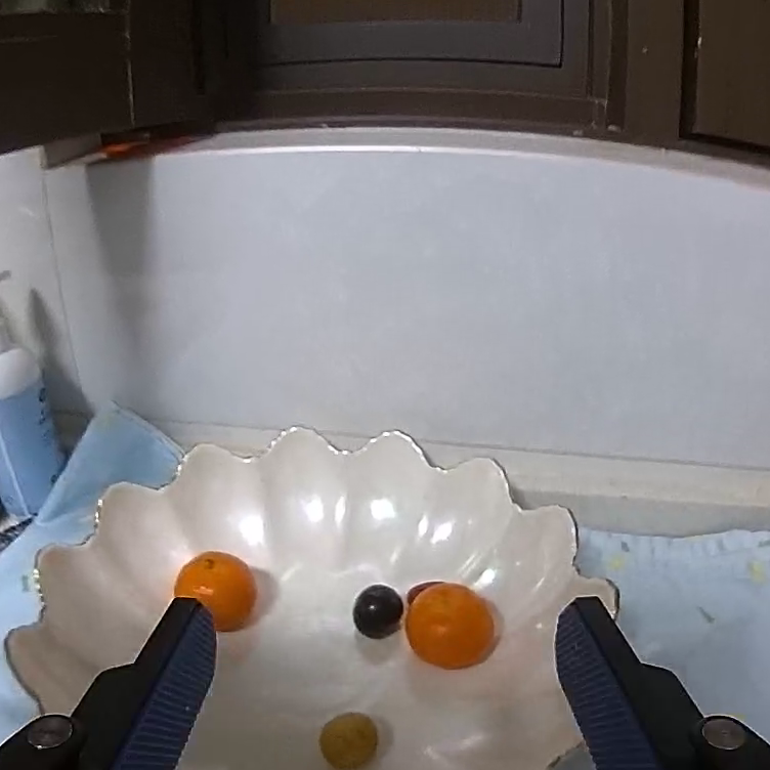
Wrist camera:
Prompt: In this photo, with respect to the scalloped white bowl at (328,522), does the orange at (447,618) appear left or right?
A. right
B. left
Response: A. right

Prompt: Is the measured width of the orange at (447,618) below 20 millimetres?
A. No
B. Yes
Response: A. No

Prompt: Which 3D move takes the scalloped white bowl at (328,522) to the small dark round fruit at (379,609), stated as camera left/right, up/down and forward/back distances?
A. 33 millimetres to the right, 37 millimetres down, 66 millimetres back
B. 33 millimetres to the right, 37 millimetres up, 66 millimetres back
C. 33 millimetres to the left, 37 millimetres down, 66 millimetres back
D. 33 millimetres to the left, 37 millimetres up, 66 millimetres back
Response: A. 33 millimetres to the right, 37 millimetres down, 66 millimetres back

